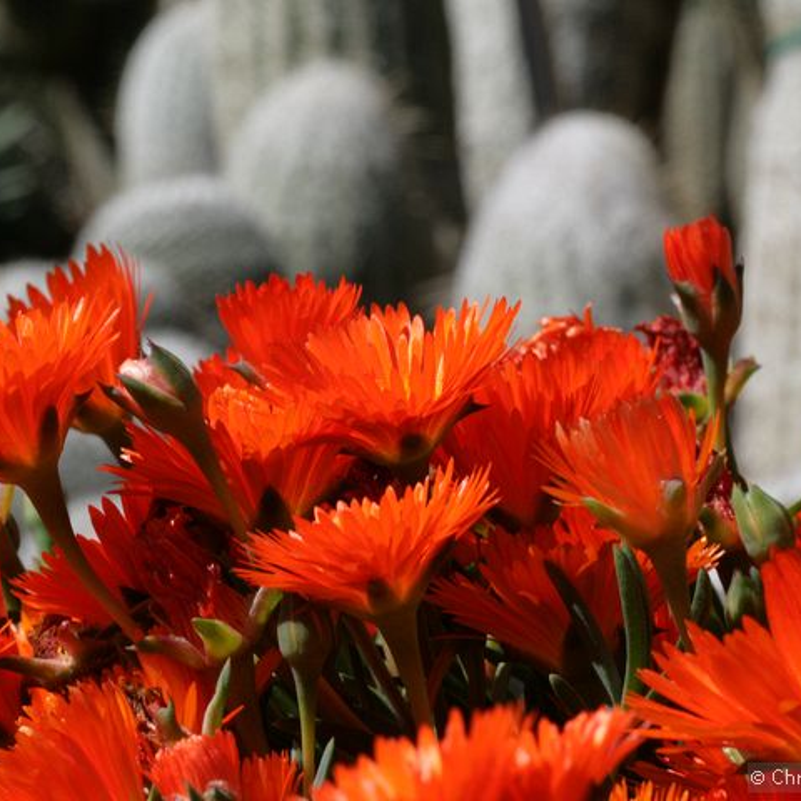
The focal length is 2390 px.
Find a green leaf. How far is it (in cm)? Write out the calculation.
Position in the image: (633, 616)
Edge pixels: (628, 546), (638, 691)
Size in pixels = √((638 - 628)² + (691 - 546)²) = 145 px
Physical size ≈ 2.5 cm
Depth = focal length · physical size / size in pixels = 2390 · 2.5 / 145 = 41.2 cm
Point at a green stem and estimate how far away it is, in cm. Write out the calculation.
Position in the image: (69, 544)
Edge pixels: (34, 474), (134, 641)
Size in pixels = √((134 - 34)² + (641 - 474)²) = 195 px
Physical size ≈ 3.5 cm
Depth = focal length · physical size / size in pixels = 2390 · 3.5 / 195 = 42.9 cm
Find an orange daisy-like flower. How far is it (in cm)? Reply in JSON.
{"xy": [800, 658], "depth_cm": 36.1}
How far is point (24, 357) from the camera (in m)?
0.416
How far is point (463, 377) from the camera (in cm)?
41.4
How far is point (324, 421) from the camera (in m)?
0.417
